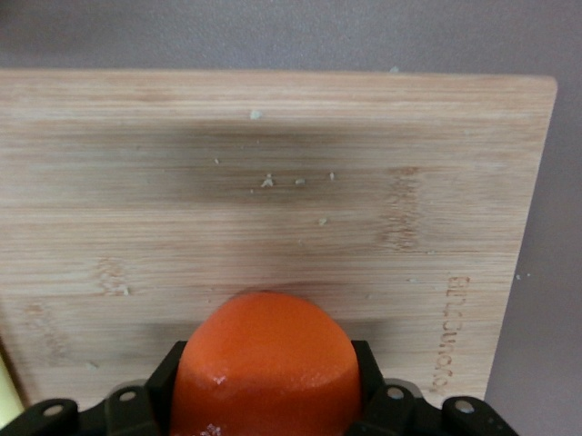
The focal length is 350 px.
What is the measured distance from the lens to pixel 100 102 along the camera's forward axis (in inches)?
4.96

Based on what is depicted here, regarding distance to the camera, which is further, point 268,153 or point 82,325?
point 82,325

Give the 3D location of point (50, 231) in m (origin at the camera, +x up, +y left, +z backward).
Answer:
(-0.004, 0.098, -0.140)

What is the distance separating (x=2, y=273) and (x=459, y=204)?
0.192m

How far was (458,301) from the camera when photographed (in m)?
0.161

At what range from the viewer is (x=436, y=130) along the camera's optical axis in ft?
0.442

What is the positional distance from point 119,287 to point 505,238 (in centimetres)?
16.8

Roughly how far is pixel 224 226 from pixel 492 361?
14.8cm

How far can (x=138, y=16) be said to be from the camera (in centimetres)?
13.0

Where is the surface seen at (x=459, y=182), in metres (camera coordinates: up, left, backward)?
(0.016, -0.067, -0.142)

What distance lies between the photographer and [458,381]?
177 millimetres

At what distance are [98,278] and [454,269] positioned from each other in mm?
154

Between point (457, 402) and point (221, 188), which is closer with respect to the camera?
point (457, 402)

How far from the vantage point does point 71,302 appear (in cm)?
15.1

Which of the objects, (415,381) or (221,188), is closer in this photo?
(221,188)

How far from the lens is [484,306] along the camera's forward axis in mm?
163

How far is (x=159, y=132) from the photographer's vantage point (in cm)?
13.0

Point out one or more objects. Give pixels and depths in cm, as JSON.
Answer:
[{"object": "orange", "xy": [265, 363], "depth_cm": 11.4}]
